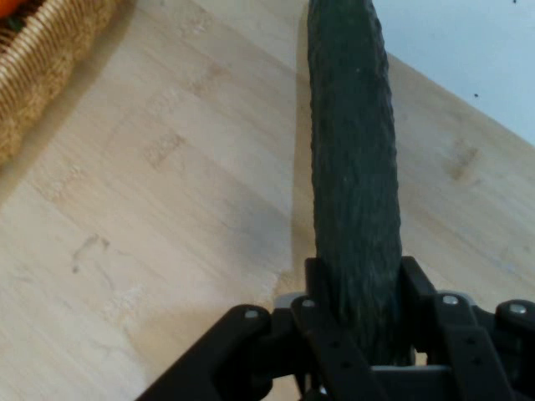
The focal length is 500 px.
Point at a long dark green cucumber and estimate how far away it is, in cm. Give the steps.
Position in the image: (355, 167)
Edges: (312, 183), (397, 179)
Apparent size = sqrt((397 - 312)**2 + (183 - 179)**2) = 85 px
Physical size ~ 2.9 cm
Distance from the camera = focal length * physical size / apparent size = 500 * 2.9 / 85 = 17.1 cm
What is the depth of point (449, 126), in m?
0.271
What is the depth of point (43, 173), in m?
0.261
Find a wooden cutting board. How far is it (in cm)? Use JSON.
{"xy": [151, 217], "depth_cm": 25.2}
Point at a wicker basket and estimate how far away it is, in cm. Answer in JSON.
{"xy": [43, 58], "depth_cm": 23.0}
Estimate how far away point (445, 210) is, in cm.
25.2
